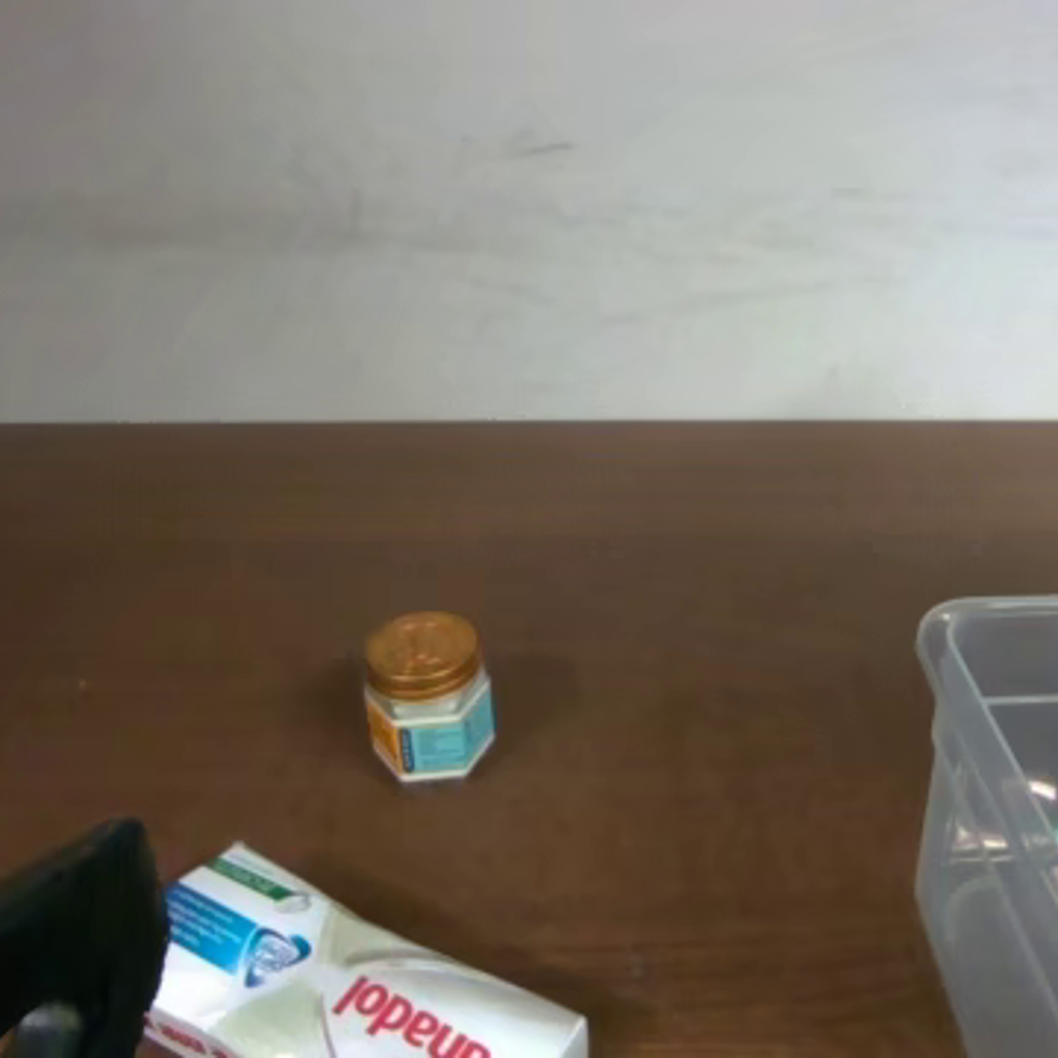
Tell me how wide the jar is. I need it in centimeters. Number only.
4.3

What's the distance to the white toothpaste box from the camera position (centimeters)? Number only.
23.8

